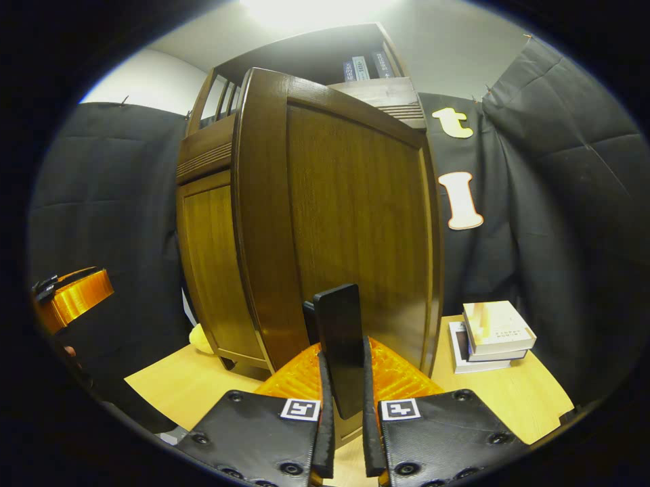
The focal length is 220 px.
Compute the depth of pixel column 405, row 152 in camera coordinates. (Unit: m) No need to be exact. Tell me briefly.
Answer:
The z-distance from the camera to pixel column 405, row 152 is 0.26 metres.
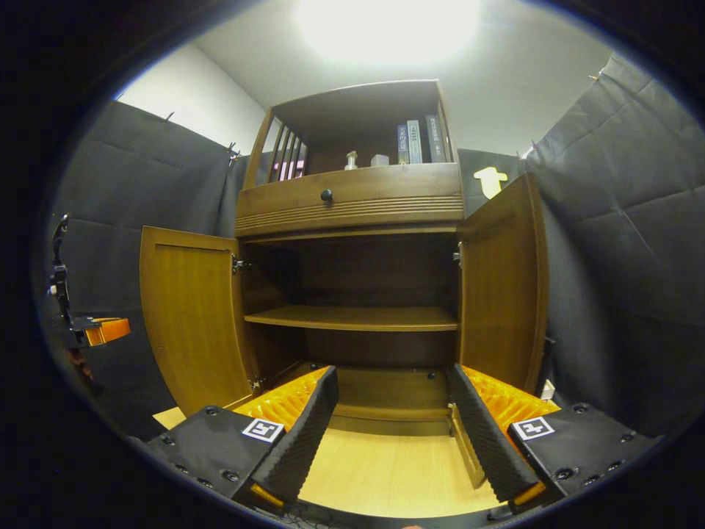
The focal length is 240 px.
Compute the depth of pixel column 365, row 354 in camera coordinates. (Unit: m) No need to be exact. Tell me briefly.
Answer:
The z-distance from the camera to pixel column 365, row 354 is 0.83 metres.
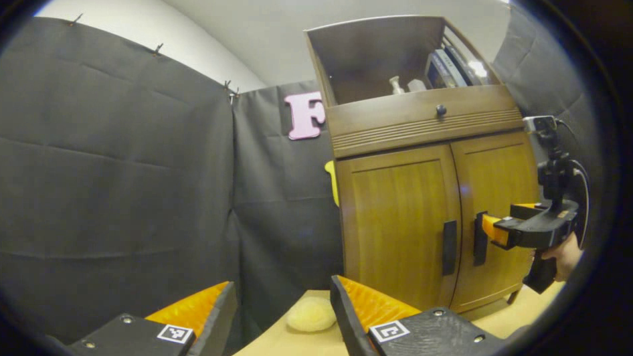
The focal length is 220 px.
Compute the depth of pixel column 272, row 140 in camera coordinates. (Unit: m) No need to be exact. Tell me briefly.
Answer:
The z-distance from the camera to pixel column 272, row 140 is 1.32 metres.
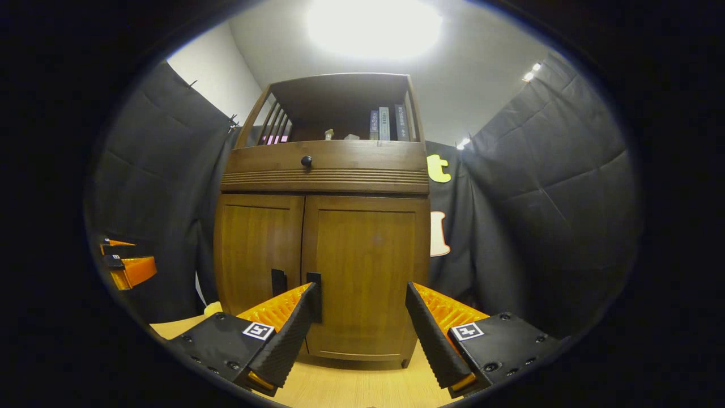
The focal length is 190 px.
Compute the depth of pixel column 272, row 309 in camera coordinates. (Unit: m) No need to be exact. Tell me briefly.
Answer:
The z-distance from the camera to pixel column 272, row 309 is 0.09 metres.
